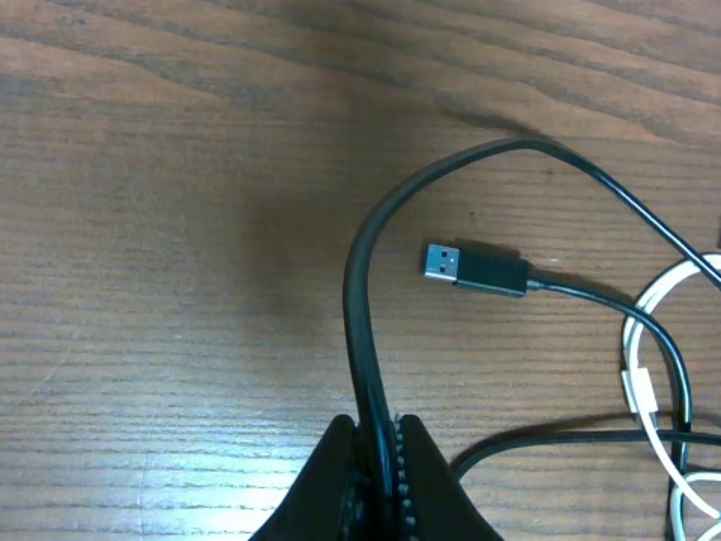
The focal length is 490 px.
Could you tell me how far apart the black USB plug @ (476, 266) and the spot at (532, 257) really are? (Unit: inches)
1.0 inches
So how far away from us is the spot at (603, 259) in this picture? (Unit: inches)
7.7 inches
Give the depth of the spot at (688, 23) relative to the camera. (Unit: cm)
21.0 centimeters
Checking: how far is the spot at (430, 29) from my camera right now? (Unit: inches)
7.5 inches
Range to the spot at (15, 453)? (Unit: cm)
16.1 centimeters
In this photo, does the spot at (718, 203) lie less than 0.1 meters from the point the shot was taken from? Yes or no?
no
